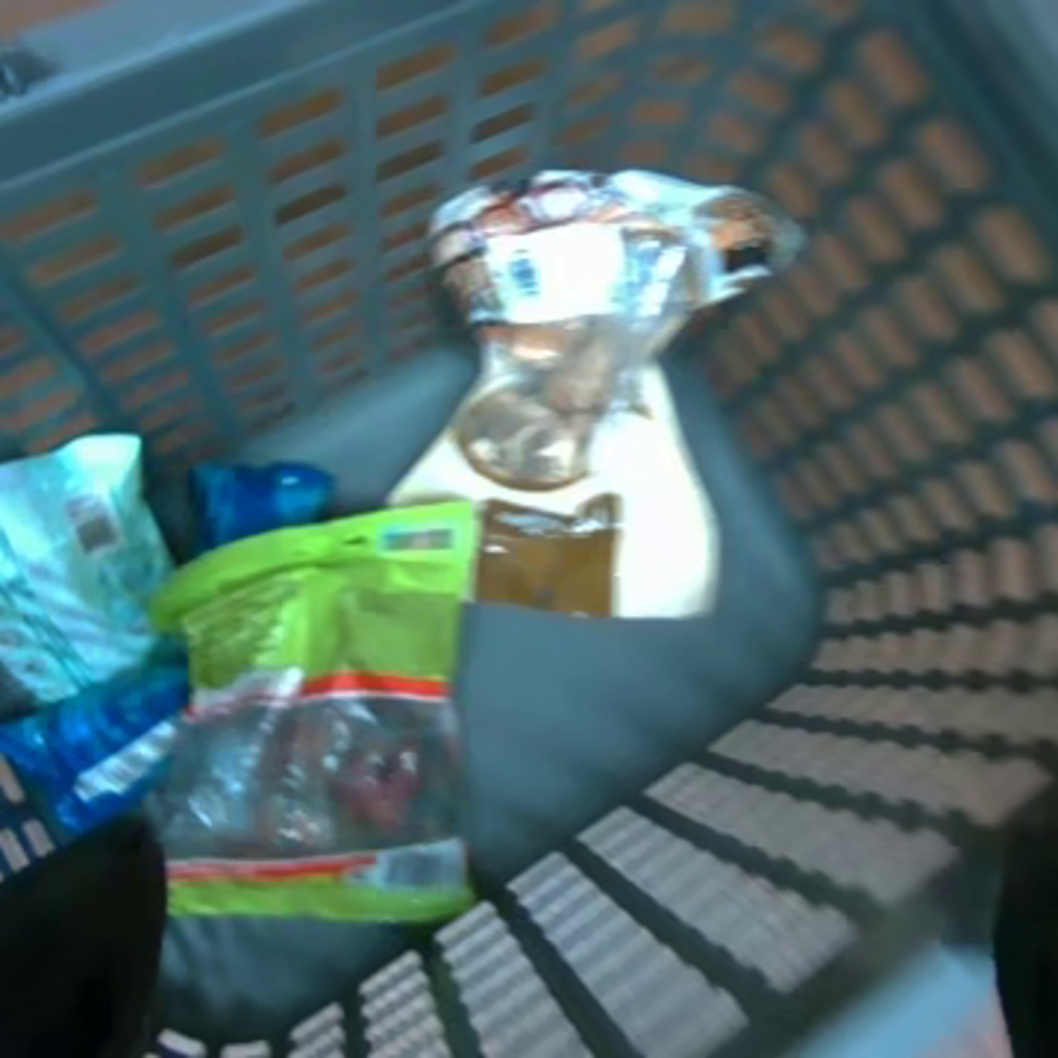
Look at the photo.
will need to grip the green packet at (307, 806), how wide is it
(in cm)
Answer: About 11.6 cm
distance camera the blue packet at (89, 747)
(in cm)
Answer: About 40.1 cm
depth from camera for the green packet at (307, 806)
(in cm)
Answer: About 42.1 cm
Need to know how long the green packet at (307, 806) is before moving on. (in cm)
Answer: About 17.3 cm
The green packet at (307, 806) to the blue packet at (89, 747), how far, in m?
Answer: About 0.094 m
